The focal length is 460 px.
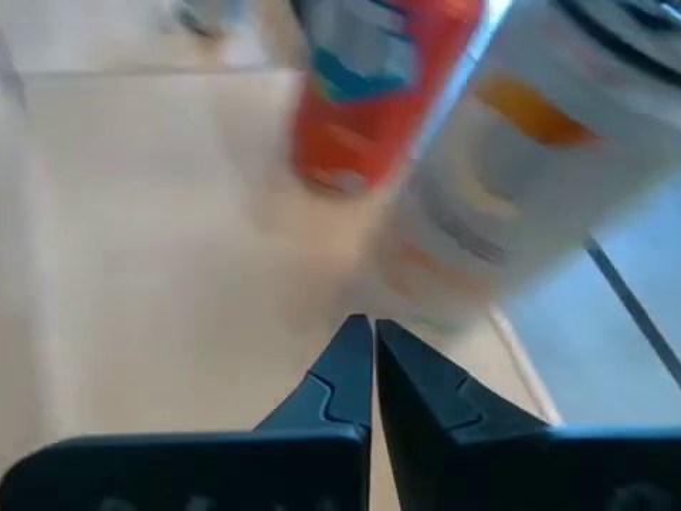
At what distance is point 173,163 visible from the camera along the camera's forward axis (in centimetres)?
23.6

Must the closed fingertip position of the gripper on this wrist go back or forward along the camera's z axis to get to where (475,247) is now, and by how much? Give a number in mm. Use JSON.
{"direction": "forward", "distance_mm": 46}

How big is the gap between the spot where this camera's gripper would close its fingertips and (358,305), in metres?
0.108

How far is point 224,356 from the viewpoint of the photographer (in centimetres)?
19.3

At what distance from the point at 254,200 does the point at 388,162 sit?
0.071 m

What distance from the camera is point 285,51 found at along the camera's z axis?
37.8cm

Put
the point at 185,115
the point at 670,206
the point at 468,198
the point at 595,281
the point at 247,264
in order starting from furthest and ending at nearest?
the point at 670,206 → the point at 595,281 → the point at 185,115 → the point at 247,264 → the point at 468,198

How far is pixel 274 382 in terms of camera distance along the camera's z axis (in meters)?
0.194

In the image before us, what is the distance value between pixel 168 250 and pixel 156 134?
0.072 meters

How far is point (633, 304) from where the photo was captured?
1.585 meters

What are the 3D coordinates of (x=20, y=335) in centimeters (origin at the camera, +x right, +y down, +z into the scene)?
(-15.1, 3.8, 21.5)

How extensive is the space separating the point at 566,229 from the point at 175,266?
6.27 inches

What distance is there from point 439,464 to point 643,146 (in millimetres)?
96

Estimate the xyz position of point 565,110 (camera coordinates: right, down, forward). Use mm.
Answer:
(54, -35, 110)

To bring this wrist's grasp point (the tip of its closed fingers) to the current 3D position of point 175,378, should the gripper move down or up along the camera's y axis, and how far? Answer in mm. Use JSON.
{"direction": "down", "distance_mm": 30}

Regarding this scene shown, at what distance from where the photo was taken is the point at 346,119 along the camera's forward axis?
20.3 centimetres

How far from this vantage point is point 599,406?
1.319 m

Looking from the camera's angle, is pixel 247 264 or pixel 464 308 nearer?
pixel 464 308

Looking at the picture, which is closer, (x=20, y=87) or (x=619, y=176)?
(x=619, y=176)

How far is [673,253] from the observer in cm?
179.3

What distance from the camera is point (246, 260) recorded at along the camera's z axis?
8.64 inches

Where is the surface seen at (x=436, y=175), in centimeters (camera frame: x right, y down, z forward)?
(3.1, -2.6, 14.9)

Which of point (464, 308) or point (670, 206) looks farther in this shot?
point (670, 206)

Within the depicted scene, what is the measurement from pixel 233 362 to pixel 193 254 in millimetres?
55

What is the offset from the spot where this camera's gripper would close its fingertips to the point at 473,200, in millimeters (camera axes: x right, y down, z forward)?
(31, -36, 34)

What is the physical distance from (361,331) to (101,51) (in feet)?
1.070

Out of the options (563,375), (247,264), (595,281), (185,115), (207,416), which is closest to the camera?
(207,416)
